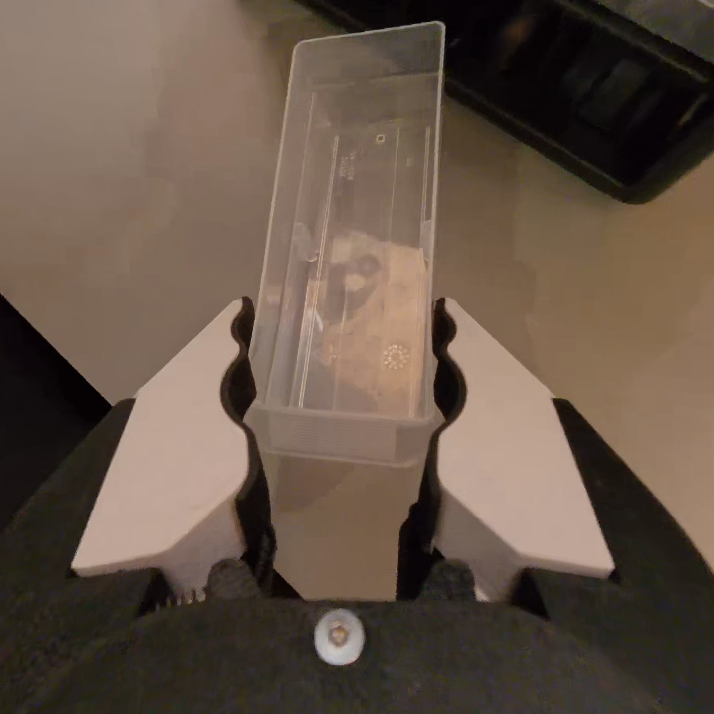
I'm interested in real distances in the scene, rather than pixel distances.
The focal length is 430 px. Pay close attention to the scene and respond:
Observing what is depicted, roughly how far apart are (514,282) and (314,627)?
0.188 metres

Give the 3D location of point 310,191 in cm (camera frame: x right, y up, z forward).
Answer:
(-1.8, 6.3, 15.8)

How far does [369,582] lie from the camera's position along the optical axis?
0.649ft

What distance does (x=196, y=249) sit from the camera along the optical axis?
22.1 cm

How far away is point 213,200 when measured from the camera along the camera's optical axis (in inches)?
8.78

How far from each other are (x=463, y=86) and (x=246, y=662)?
0.232 m

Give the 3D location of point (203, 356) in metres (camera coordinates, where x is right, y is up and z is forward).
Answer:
(-0.037, 0.001, 0.101)

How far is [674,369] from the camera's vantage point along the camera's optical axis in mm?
197

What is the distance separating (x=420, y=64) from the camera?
15.4 cm

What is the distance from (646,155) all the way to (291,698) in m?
0.217

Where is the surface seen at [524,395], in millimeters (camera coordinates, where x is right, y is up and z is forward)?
(36, -8, 93)

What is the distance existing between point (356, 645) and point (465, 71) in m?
0.231

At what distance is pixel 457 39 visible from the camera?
0.194 m

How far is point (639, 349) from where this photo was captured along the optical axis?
0.653 ft

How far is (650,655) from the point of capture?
54 millimetres

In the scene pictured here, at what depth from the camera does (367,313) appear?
0.156m
